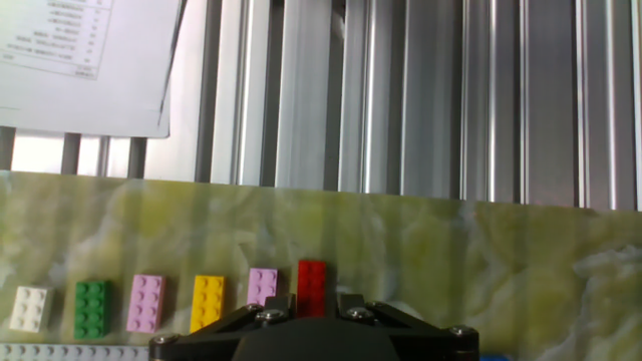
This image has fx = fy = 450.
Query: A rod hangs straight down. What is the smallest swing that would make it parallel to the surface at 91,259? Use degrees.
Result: 90
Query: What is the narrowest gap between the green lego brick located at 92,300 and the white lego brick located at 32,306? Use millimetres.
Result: 15
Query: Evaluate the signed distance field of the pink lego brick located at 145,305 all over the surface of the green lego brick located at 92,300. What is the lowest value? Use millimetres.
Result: 12
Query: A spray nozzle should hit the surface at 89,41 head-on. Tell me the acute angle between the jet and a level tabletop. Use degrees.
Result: 88
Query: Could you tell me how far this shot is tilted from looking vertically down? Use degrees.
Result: 7
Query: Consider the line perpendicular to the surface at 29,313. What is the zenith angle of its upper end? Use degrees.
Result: 4
